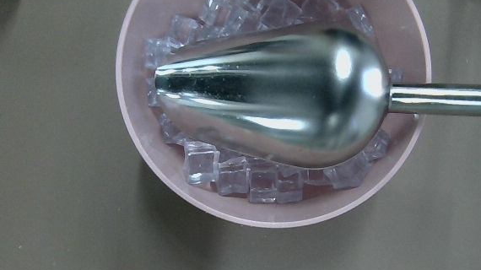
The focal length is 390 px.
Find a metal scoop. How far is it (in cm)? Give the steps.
Location: (300, 95)
Opposite edges: (336, 27), (359, 150)
Apparent span = sqrt((359 - 336)^2 + (150 - 27)^2) = 125 px
Physical span: about 7.6 cm
Distance from the camera = focal length * physical span / apparent span = 390 * 7.6 / 125 = 23.7 cm
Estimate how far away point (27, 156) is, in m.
0.333
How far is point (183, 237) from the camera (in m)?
0.337
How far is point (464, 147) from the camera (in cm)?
35.0
